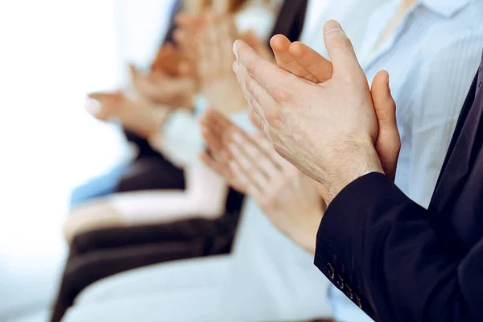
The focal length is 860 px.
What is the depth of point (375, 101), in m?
0.92
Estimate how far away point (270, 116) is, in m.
0.95
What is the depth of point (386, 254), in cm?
84.5
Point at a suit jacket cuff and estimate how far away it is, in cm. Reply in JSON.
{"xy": [353, 233], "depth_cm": 86.6}
